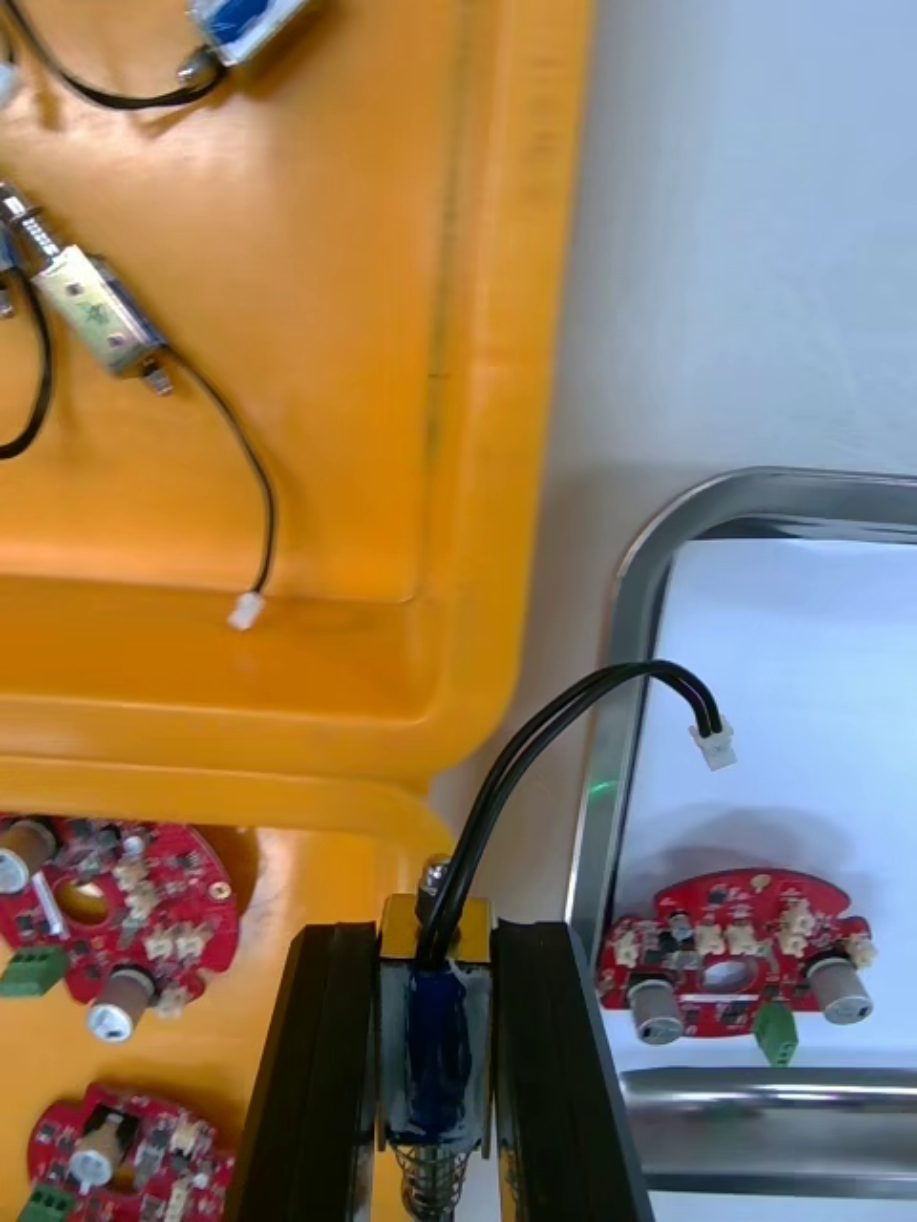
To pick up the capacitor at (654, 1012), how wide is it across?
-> 1.6 centimetres
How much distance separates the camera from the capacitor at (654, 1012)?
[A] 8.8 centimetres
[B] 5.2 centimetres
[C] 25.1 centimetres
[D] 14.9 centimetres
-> [C] 25.1 centimetres
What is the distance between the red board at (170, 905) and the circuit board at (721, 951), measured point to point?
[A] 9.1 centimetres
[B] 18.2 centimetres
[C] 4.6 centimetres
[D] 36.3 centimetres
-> [B] 18.2 centimetres
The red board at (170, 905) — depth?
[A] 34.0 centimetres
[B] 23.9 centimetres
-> [B] 23.9 centimetres
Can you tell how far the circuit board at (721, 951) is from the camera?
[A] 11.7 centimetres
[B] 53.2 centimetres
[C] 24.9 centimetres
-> [C] 24.9 centimetres
